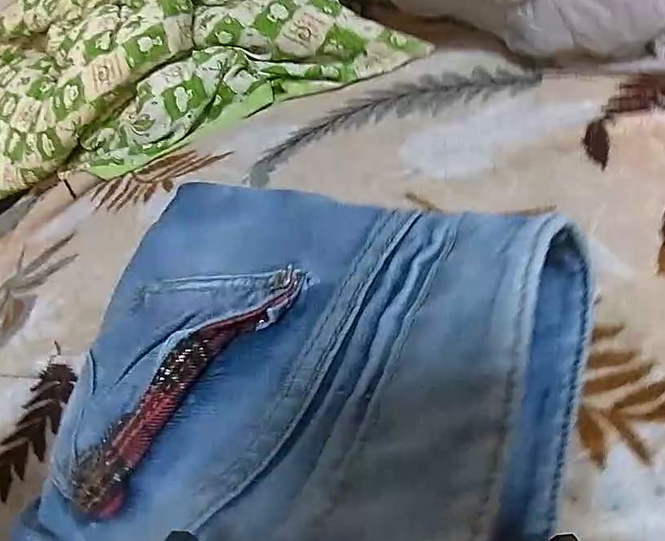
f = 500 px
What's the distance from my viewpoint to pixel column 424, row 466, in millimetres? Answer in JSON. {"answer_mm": 114}
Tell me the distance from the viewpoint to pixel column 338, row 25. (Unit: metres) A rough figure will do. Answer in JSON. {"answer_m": 0.41}
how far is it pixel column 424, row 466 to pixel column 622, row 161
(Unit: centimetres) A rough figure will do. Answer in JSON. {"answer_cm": 24}
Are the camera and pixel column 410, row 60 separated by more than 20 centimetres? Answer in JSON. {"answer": true}
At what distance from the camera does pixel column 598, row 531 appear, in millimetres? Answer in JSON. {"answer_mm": 140}
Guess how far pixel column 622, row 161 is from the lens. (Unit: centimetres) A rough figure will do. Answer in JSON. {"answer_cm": 26}
